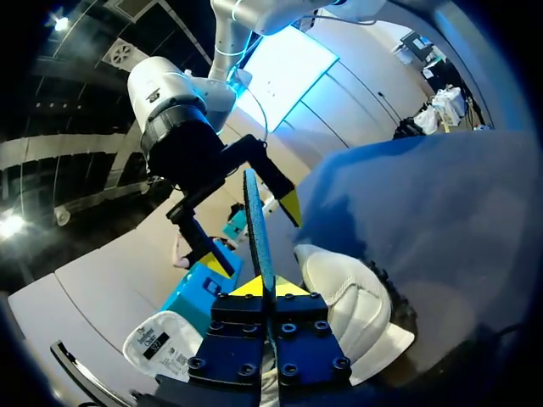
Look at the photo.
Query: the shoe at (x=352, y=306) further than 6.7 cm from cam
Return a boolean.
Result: True
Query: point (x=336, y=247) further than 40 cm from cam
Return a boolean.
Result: False
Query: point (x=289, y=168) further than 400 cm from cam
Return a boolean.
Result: False
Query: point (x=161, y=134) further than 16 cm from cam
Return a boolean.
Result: False
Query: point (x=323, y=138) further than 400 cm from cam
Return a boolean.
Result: False
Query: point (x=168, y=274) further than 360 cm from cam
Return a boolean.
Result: False
